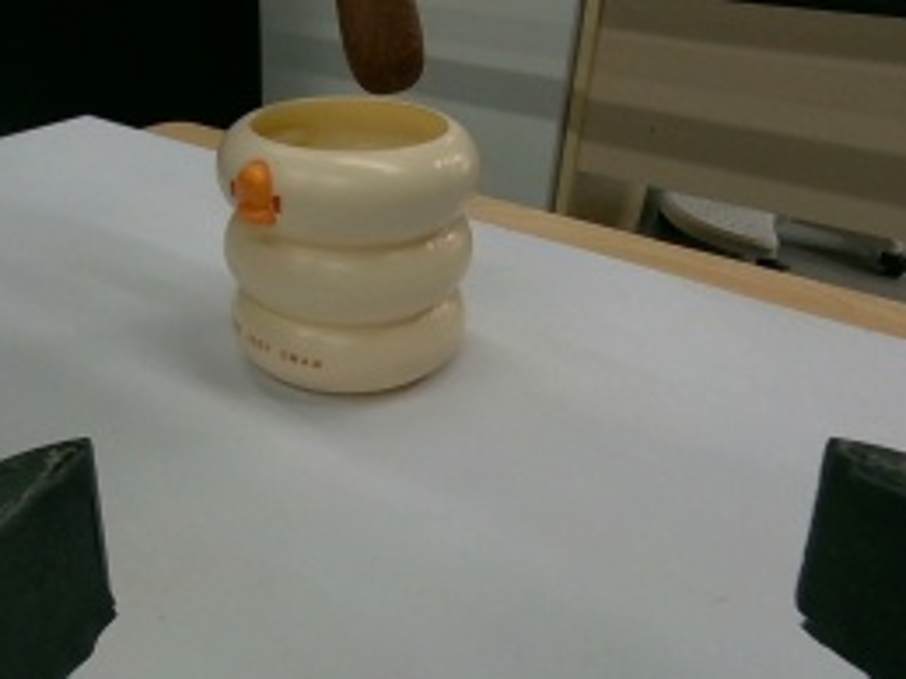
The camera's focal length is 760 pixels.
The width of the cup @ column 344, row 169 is 9.6 cm.
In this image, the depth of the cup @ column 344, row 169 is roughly 25.9 cm.
